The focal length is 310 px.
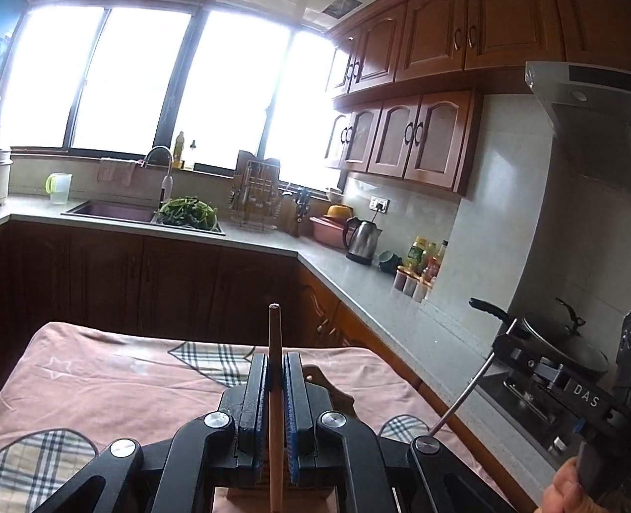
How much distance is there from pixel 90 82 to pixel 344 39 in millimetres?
1679

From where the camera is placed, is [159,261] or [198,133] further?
[198,133]

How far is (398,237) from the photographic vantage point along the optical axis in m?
1.658

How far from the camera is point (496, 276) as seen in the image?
860 mm

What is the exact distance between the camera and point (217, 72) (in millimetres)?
1722

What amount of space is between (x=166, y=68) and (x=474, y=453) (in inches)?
92.51

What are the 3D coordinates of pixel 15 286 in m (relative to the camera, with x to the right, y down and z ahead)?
(-1.410, 0.104, 0.922)

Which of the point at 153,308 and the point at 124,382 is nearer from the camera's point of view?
the point at 124,382

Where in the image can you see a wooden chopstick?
(276, 404)

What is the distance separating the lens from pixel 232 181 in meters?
1.636

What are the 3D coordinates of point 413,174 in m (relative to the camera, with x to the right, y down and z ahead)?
(0.415, -0.343, 1.209)

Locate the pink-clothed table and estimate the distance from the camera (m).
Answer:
(98,385), 0.370 m

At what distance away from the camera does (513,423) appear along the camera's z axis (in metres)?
0.497

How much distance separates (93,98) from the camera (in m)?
1.418

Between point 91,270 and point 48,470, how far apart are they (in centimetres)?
115.0

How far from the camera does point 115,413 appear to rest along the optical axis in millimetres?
335

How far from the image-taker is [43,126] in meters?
1.294

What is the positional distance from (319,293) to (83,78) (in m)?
2.000

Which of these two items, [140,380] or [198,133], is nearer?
[140,380]
